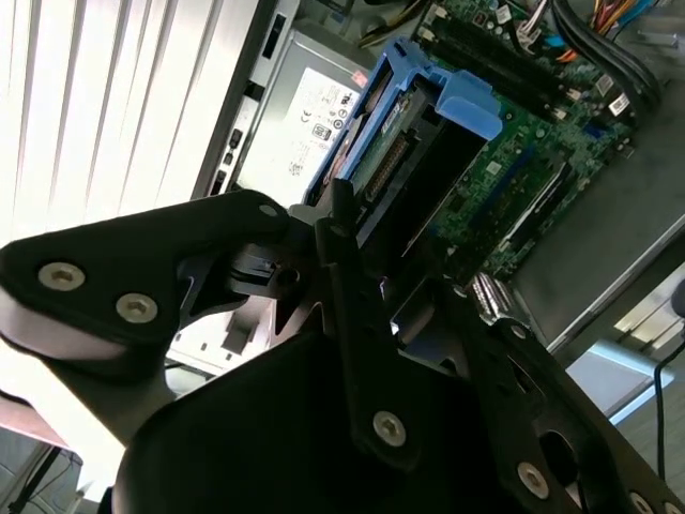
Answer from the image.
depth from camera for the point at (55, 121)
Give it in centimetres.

46.3cm

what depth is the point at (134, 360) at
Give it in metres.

0.067m

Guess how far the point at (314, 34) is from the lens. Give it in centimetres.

28.4cm

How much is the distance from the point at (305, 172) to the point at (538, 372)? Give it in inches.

9.5in

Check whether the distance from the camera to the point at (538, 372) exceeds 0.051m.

yes

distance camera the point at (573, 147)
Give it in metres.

0.436m

